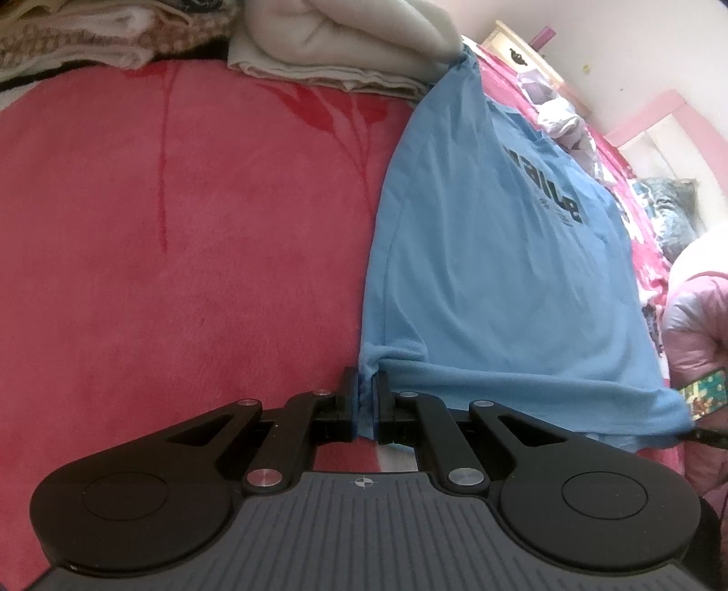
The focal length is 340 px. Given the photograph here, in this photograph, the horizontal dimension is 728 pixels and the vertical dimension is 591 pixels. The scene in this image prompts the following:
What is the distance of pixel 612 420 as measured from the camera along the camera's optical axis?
221mm

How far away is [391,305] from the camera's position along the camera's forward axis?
7.07 inches

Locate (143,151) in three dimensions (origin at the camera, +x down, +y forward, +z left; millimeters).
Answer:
(-86, 154, 130)

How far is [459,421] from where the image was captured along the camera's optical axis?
0.09 metres

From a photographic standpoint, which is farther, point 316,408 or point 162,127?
point 162,127

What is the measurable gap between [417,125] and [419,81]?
0.336 feet

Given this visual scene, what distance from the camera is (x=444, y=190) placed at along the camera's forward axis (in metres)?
0.23

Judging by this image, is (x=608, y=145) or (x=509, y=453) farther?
(x=608, y=145)

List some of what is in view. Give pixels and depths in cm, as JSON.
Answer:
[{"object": "red fleece blanket", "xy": [182, 237], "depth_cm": 15.0}, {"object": "light blue T-shirt", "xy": [492, 255], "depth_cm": 23.8}]

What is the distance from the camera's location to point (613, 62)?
1.07 metres

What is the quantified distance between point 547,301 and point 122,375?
0.941ft

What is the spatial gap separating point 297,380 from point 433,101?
0.858 feet

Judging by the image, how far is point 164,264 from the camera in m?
0.14

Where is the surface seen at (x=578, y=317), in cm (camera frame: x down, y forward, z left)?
(1.6, 26.7, -19.0)

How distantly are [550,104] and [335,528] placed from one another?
32.69 inches

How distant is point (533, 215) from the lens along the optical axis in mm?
293

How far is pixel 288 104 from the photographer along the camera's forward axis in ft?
0.74

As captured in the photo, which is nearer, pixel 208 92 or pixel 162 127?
pixel 162 127
